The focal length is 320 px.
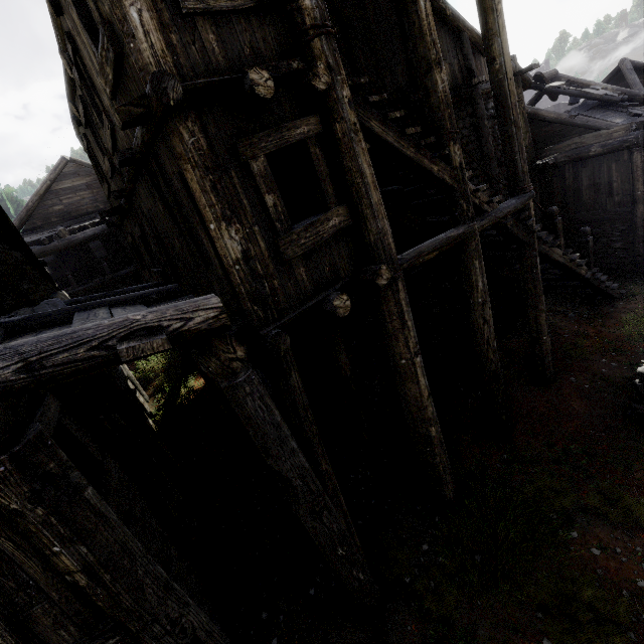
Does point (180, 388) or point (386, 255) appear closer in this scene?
point (386, 255)

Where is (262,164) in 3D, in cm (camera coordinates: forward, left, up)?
(404, 75, 198)

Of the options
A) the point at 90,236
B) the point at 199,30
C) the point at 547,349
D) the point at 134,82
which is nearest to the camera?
the point at 199,30

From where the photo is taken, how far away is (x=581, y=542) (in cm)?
535

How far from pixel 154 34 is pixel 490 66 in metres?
6.53

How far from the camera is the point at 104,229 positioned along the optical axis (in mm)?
16078

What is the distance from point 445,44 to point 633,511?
37.2 feet

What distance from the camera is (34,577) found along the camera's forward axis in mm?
2879

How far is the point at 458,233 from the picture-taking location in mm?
6031

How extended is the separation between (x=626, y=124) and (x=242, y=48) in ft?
47.0

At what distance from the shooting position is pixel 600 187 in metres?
12.4

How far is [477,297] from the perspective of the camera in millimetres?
6664

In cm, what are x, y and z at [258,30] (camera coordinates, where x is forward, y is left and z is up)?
(399, 79, 361)

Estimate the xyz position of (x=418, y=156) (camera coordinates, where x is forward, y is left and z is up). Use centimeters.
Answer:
(541, -161, 278)

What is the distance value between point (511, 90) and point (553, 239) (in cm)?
382

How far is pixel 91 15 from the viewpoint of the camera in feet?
13.9

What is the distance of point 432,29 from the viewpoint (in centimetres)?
520

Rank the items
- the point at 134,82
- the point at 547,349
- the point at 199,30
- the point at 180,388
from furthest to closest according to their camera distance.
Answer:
the point at 180,388, the point at 547,349, the point at 134,82, the point at 199,30

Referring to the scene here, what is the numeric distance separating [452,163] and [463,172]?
0.27m

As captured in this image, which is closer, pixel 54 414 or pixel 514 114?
pixel 54 414

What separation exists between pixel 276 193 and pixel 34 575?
4576 millimetres

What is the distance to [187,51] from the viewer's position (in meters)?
3.54

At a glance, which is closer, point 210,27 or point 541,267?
point 210,27
